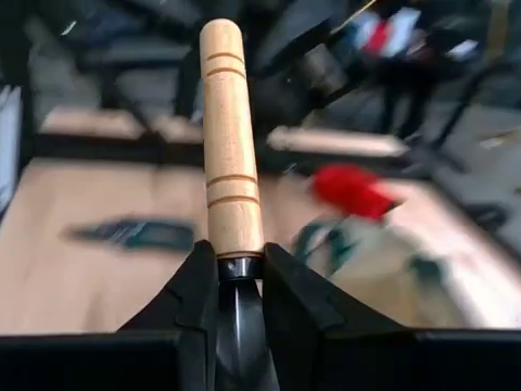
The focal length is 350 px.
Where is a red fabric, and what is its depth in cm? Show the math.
Position in the image: (344, 183)
Endpoints: (318, 171), (389, 209)
Size in pixels = √((389 - 318)² + (209 - 171)²) = 81 px
Actual size ≈ 11.8 cm
Distance from the camera = focal length · actual size / size in pixels = 350 · 11.8 / 81 = 51.0 cm
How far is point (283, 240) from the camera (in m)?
0.49
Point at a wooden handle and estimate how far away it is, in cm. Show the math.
Position in the image: (236, 227)
Endpoints: (204, 141), (252, 136)
Size in pixels = √((252 - 204)² + (141 - 136)²) = 48 px
Actual size ≈ 1.5 cm
Distance from the camera = focal length · actual size / size in pixels = 350 · 1.5 / 48 = 10.9 cm
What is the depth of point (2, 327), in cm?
31.9
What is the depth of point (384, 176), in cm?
68.2
